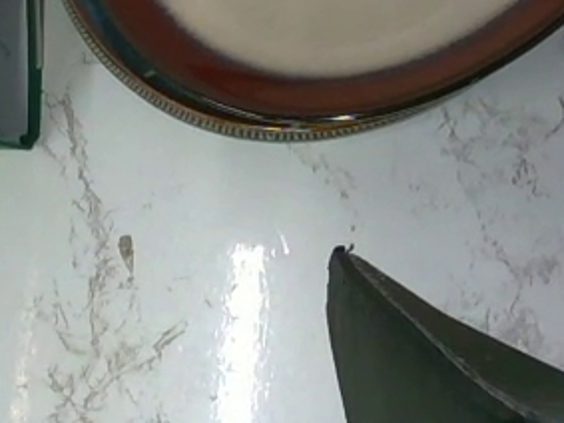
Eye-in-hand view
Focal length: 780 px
Which one's further back, pixel 345,34 or pixel 307,368? Answer: Pixel 307,368 is further.
Which is the more faraway one, pixel 78,216 or pixel 381,138? Answer: Looks like pixel 78,216.
I'd like to know the distance between pixel 142,270 and pixel 122,344. (in centimeters) Answer: I get 3.2 cm.
Any idea how far pixel 381,138 is from pixel 268,252, in centimeters? Answer: 6.0 cm or so.
What distance is pixel 268,252 from the camera at, in centimeters? Answer: About 29.8 cm from the camera.
